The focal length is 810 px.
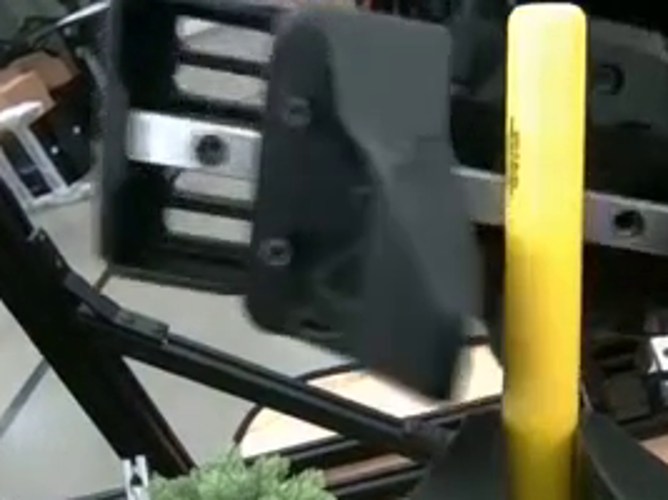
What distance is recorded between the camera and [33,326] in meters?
0.58

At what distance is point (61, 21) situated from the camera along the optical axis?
544.6cm

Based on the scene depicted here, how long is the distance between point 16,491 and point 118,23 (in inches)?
103.41

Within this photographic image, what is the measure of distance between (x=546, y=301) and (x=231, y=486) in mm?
446

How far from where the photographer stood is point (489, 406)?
65.5 centimetres

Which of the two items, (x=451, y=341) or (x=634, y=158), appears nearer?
(x=451, y=341)

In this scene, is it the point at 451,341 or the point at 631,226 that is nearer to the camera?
the point at 451,341

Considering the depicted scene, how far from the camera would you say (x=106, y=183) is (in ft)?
0.55

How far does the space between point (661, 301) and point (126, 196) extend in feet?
0.38

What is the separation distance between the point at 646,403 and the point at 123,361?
384mm

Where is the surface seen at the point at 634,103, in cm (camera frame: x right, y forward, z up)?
(6.4, 16.6, 3.1)

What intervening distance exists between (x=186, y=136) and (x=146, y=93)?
0.037 ft

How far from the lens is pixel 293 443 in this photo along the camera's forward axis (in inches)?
28.54

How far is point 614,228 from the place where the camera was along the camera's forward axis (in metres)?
0.16

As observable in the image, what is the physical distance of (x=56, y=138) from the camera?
5.13 m

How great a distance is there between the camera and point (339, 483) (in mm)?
650

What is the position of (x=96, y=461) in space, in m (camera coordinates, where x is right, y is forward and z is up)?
(-0.693, 2.474, -0.631)

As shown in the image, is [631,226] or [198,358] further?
[198,358]

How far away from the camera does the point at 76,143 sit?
5159 mm

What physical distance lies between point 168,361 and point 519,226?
0.51 metres

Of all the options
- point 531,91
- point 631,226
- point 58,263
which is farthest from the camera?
point 58,263

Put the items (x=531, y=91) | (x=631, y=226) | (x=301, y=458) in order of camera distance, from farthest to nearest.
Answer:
(x=301, y=458) → (x=631, y=226) → (x=531, y=91)

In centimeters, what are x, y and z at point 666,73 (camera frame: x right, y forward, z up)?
(7.2, 16.8, 3.8)
